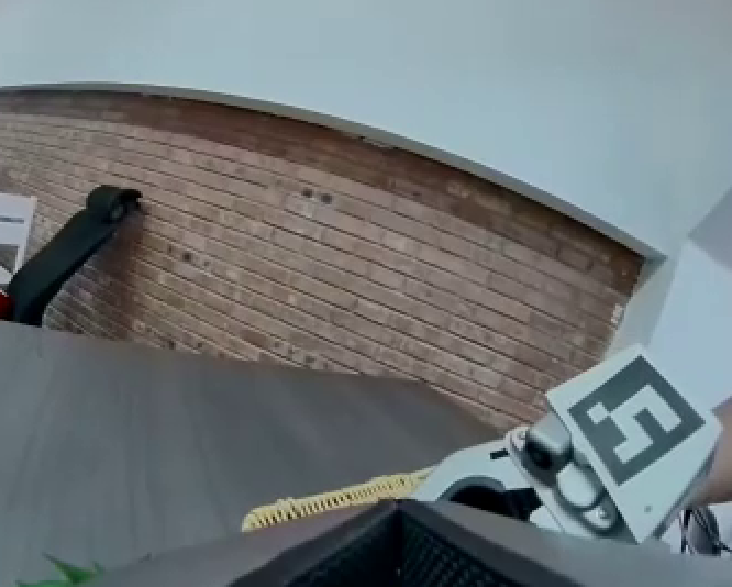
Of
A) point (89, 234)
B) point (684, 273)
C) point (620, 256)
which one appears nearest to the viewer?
point (684, 273)

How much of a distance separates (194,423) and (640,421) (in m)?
0.481

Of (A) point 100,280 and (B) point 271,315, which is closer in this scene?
(B) point 271,315

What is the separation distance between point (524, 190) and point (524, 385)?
61.7 cm

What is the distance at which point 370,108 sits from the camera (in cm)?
94.0

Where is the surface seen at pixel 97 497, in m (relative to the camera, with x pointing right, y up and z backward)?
(-0.256, -0.181, -0.230)

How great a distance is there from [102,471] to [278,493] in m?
0.192

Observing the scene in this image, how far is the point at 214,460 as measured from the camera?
13.87 inches

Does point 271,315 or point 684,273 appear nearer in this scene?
point 684,273

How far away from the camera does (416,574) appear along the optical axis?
8.1 centimetres

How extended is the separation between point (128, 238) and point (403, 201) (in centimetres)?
113.1

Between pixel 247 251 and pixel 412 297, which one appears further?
pixel 247 251

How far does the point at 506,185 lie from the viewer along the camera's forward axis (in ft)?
3.063

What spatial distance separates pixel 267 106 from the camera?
3.404 ft

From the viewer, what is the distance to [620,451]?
0.126 meters

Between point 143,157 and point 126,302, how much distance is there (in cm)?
61.2

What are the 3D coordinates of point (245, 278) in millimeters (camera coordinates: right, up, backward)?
(-427, 59, -1155)

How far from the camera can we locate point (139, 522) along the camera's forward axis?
228 mm

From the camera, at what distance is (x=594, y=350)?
0.945 meters

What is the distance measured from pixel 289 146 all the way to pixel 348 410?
93.0cm

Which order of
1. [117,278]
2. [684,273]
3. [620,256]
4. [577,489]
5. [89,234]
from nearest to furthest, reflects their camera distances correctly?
[577,489]
[684,273]
[620,256]
[89,234]
[117,278]

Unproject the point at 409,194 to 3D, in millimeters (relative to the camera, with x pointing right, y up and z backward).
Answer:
(138, 321, -1056)

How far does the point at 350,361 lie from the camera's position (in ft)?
3.570
